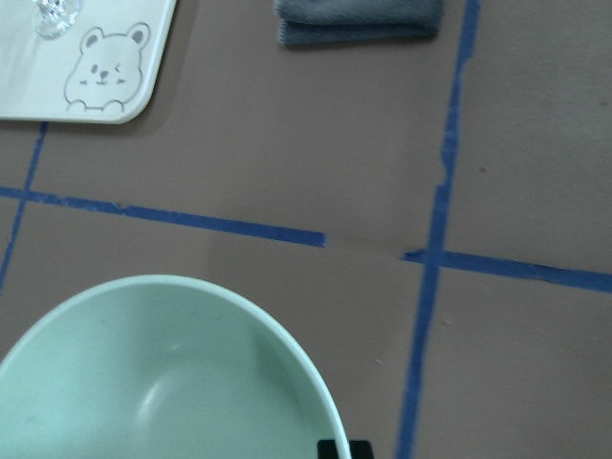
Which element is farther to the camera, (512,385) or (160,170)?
(160,170)

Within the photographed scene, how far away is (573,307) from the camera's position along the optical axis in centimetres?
23.8

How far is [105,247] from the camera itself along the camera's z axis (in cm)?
37.9

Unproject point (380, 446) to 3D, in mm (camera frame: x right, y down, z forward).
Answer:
(43, 129, 261)

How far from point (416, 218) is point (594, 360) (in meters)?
0.121

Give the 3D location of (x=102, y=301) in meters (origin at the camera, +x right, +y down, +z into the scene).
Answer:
(-0.085, 0.031, 0.185)

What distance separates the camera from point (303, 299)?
29.9 cm

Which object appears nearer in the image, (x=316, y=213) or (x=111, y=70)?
(x=316, y=213)

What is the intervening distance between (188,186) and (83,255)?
11.9 centimetres

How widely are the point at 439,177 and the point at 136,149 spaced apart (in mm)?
260

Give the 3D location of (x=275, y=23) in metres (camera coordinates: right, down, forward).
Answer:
(-0.025, -0.166, 0.357)

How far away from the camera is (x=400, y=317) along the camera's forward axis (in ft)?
0.892

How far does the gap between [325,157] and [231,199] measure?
0.262ft

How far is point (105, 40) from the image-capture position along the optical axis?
432mm

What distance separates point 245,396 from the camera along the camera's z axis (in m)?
0.204

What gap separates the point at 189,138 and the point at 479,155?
0.743 feet

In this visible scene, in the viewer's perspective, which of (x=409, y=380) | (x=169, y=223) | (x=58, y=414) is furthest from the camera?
(x=169, y=223)

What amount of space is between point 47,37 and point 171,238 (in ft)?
0.970

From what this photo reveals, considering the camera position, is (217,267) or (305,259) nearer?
(305,259)

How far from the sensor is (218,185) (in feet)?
1.136

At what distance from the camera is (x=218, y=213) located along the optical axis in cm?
34.1

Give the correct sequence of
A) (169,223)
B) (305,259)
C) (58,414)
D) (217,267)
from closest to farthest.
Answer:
(58,414), (305,259), (217,267), (169,223)

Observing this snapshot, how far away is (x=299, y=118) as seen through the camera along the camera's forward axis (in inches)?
12.99
